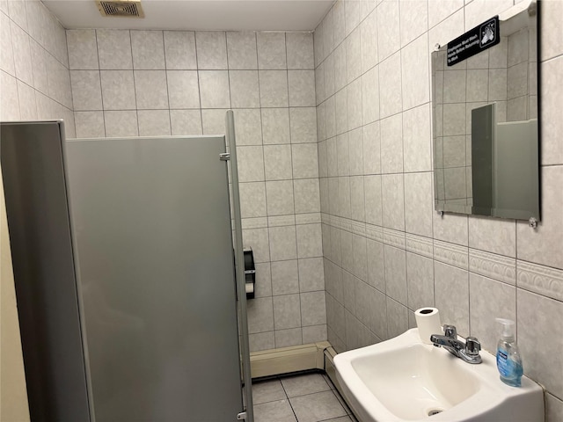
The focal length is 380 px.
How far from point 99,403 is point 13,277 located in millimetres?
1078

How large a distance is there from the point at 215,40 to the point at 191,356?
6.90 feet

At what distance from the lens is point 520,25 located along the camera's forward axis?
3.42ft

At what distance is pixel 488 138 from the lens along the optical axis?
121 centimetres

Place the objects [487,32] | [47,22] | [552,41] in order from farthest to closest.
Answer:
[47,22] > [487,32] > [552,41]

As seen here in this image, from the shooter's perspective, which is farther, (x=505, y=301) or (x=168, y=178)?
(x=168, y=178)

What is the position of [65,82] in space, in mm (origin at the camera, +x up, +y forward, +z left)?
(840, 2467, 1407)

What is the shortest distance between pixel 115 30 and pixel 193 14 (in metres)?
0.58

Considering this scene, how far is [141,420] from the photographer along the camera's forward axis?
1821 millimetres

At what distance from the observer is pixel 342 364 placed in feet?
4.40

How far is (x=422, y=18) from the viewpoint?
149cm

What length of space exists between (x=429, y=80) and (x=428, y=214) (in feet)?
1.73

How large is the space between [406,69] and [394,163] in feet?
1.38

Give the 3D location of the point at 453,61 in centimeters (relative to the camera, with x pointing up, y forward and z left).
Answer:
(52, 133, -60)

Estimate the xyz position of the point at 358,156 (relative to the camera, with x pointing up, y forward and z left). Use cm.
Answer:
(31, 216, -44)

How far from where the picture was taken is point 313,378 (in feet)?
9.52

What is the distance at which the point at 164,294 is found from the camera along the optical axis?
1800mm

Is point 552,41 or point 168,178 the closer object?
point 552,41

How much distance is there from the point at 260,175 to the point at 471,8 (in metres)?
1.82

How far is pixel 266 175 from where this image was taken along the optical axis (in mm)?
2836

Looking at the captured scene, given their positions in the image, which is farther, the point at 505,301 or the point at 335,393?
the point at 335,393

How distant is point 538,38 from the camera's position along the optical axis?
3.29ft

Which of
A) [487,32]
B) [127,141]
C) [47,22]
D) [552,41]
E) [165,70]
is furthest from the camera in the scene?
[165,70]
